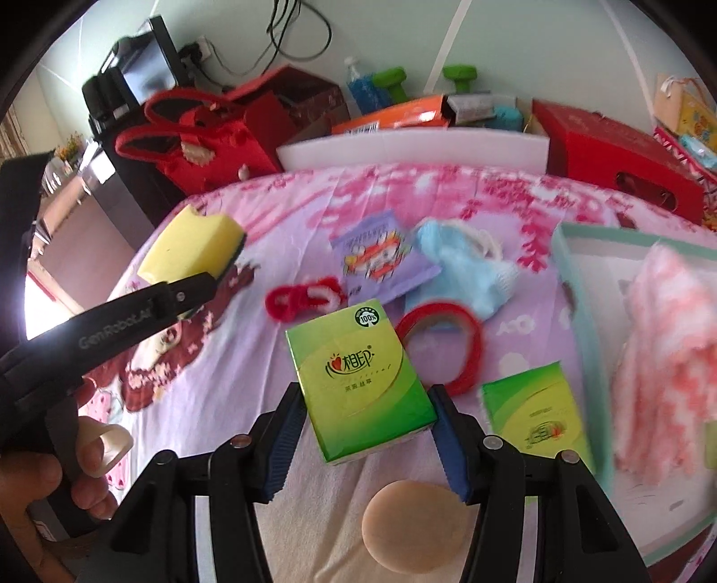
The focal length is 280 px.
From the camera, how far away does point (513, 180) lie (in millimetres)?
246

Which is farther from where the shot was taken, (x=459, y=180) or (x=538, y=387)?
(x=459, y=180)

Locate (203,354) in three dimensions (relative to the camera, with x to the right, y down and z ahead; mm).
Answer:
(-132, 31, 200)

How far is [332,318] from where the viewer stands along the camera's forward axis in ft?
0.40

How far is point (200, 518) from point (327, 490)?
0.317 feet

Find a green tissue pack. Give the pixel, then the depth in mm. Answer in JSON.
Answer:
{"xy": [361, 386], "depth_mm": 105}

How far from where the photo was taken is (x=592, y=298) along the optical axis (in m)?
0.15

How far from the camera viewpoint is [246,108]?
1.066ft

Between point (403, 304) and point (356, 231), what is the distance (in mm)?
84

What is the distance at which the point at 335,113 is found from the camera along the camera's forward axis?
50.7cm

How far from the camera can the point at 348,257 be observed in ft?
0.68

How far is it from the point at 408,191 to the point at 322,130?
36.3cm

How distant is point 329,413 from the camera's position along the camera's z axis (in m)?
0.10

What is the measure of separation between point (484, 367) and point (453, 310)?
38 mm

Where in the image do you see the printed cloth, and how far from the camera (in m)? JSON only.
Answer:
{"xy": [251, 404], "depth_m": 0.164}

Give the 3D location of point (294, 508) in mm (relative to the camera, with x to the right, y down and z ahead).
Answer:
(-38, 105, 121)

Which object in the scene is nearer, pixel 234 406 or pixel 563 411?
pixel 563 411

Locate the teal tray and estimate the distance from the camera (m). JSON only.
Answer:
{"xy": [572, 286], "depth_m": 0.143}

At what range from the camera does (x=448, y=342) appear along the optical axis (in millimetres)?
163

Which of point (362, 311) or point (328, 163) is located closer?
point (362, 311)
